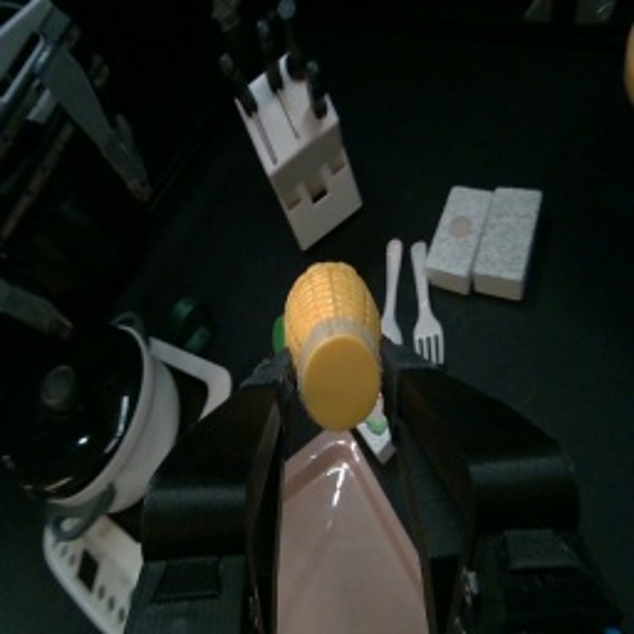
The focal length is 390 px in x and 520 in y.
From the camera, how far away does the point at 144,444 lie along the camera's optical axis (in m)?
0.31

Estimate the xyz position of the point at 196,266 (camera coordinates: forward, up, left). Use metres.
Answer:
(0.486, 0.047, 0.153)

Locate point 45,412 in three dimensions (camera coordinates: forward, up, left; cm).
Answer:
(30.7, -5.7, 21.8)

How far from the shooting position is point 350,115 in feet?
1.65

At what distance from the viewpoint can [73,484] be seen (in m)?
0.29

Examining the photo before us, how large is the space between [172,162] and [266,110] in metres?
0.34

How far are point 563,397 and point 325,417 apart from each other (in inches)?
8.67

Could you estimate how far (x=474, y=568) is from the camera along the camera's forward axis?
0.07 meters

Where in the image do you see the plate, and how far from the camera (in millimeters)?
(343, 553), 273 millimeters

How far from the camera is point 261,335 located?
389 mm

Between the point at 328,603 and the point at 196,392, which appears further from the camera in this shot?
the point at 196,392

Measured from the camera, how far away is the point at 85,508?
307mm

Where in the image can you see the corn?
(330, 340)

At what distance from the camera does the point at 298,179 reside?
356mm

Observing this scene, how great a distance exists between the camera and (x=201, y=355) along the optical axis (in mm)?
409

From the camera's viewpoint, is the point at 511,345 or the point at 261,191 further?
the point at 261,191

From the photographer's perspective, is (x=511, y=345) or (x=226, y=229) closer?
(x=511, y=345)

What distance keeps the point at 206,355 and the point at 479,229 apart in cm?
27.8
